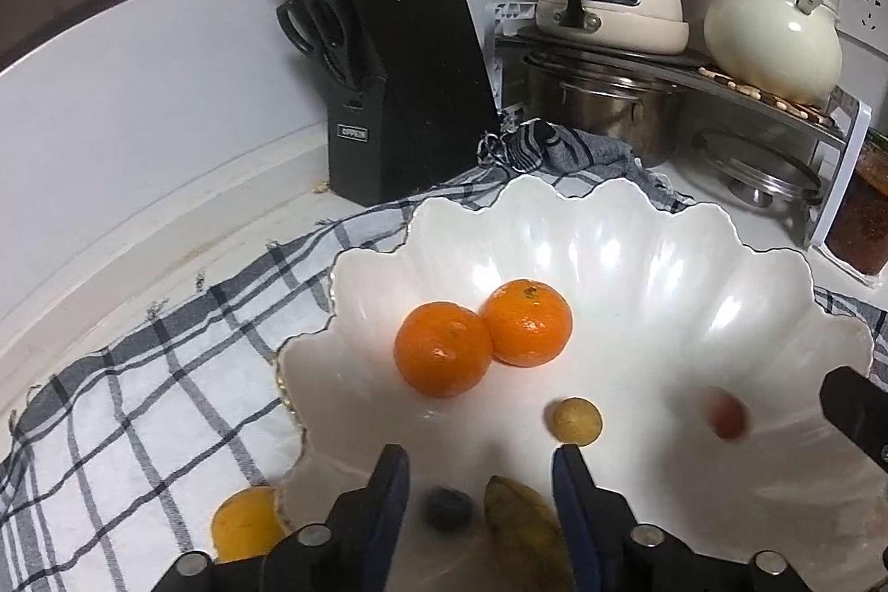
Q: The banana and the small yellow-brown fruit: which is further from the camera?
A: the small yellow-brown fruit
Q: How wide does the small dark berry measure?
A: 0.022 m
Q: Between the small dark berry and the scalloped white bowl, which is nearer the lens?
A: the small dark berry
